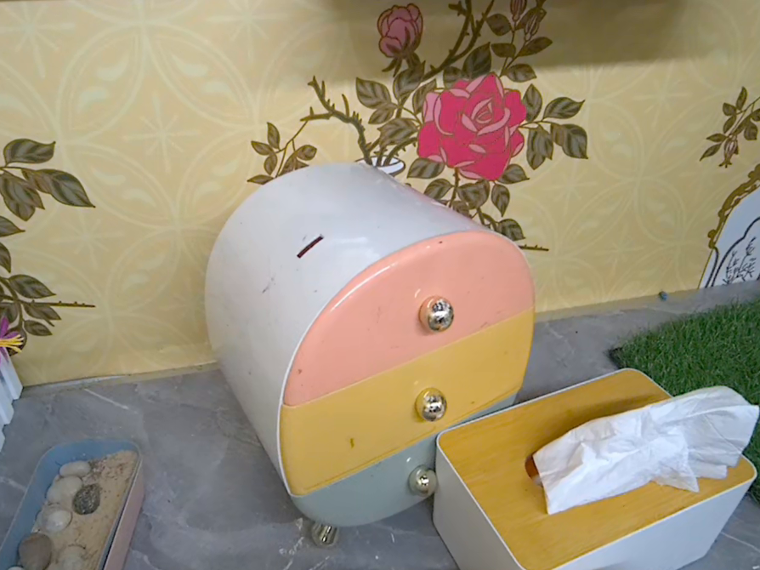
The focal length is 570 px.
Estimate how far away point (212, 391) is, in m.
0.64
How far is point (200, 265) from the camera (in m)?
0.63
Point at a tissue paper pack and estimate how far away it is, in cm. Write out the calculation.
Pixel: (681, 439)
Edge pixels: (638, 408), (659, 483)
Apparent size = √((659 - 638)² + (483 - 408)²) = 78 px
Actual size ≈ 5.5 cm
Depth = focal length · actual size / apparent size = 570 · 5.5 / 78 = 40.2 cm
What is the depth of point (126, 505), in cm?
48.1
